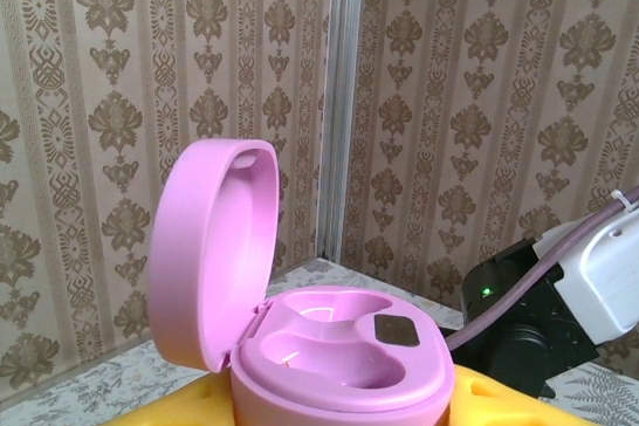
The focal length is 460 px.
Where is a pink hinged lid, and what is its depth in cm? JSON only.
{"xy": [225, 274], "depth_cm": 10.3}
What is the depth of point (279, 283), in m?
0.811
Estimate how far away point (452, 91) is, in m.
0.745
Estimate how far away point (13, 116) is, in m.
0.468
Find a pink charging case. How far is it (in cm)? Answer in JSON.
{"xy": [342, 370], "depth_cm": 8.2}
